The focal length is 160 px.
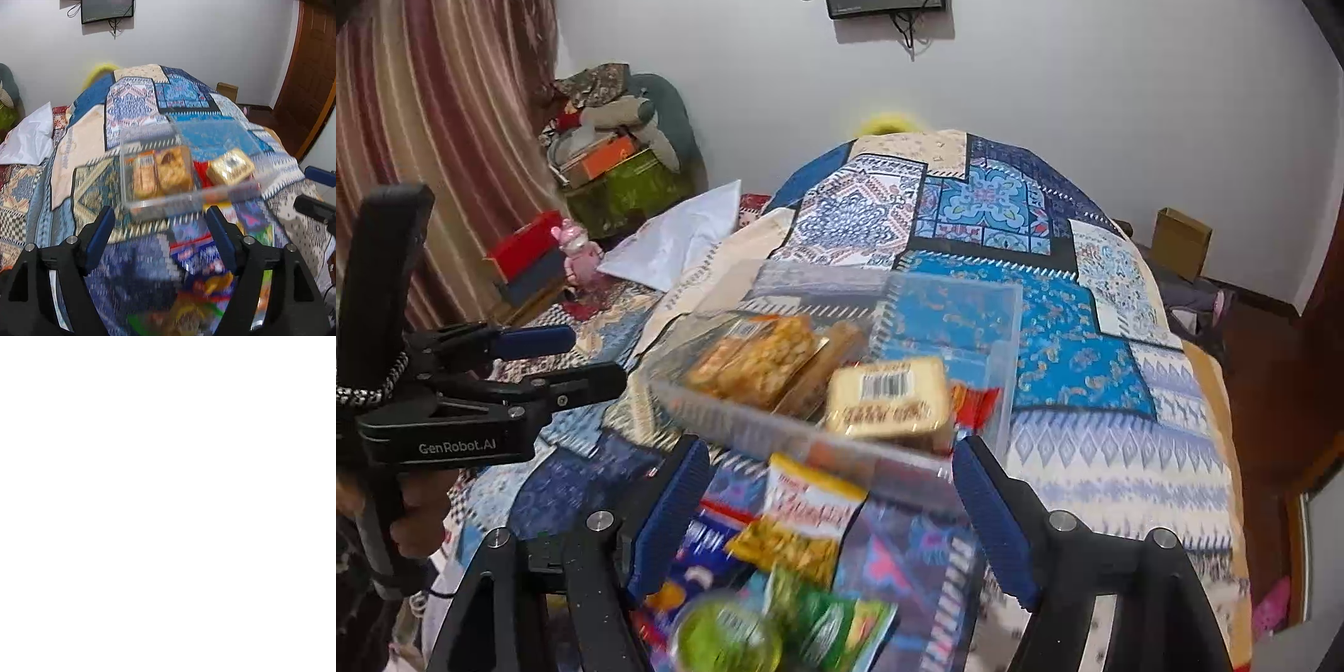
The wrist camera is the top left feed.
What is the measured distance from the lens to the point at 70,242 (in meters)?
0.065

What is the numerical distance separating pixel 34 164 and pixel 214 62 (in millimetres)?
1638

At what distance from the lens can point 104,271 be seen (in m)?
0.184

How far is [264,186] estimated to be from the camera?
0.258 m

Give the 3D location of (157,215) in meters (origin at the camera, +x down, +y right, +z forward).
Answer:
(0.074, -0.016, 0.240)

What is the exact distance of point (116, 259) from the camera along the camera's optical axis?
7.79 inches

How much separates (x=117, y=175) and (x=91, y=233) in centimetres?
22.9

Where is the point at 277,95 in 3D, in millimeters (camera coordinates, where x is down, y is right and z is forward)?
(-993, 1527, 1636)

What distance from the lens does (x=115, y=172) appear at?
302 millimetres

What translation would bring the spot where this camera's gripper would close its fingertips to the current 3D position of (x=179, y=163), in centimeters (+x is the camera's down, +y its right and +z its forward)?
(-4.0, 2.3, 10.8)

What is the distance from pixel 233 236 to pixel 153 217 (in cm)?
18.0

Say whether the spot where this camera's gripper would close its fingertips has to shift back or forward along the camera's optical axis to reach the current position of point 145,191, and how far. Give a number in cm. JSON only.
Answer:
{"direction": "forward", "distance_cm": 9.8}

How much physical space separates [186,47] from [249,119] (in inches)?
43.42

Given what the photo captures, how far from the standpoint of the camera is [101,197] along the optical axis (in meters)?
0.269

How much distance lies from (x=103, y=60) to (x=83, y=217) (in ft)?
4.261

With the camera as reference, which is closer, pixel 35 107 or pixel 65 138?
pixel 65 138

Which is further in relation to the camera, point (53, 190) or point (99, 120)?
point (99, 120)

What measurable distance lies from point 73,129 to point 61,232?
279 mm

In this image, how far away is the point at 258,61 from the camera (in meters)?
1.289

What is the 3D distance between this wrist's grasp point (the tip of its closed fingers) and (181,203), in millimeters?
87

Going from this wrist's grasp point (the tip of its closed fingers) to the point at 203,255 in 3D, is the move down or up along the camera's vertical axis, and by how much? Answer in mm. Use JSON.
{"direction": "down", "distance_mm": 74}

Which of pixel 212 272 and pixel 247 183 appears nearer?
pixel 212 272

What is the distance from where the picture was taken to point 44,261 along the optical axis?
2.00 inches

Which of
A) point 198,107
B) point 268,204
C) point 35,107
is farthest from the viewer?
point 35,107

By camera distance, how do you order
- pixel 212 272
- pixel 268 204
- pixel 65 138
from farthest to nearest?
pixel 65 138
pixel 268 204
pixel 212 272

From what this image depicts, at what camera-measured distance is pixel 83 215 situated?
23.8 centimetres

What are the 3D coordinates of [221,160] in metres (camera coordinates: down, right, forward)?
(-0.013, 0.090, 0.256)
